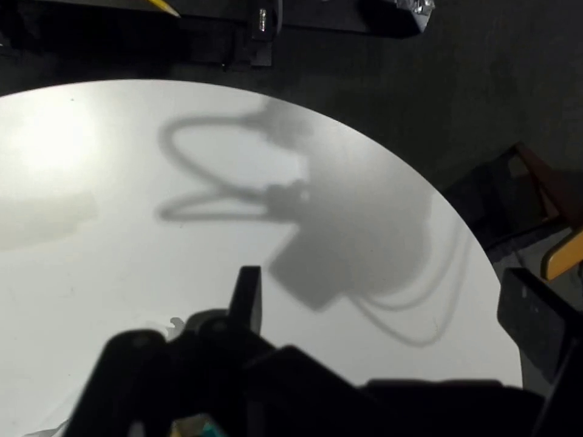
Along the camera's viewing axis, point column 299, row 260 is 52.0 cm out.
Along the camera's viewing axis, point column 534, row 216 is 150.5 cm out.
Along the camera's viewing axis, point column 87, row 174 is 44.4 cm out.
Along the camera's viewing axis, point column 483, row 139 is 141.6 cm out.
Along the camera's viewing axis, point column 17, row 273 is 44.5 cm out.
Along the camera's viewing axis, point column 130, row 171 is 45.4 cm out.
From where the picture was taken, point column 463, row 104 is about 137.9 cm away.
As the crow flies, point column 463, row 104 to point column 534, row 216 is 47.3 cm.
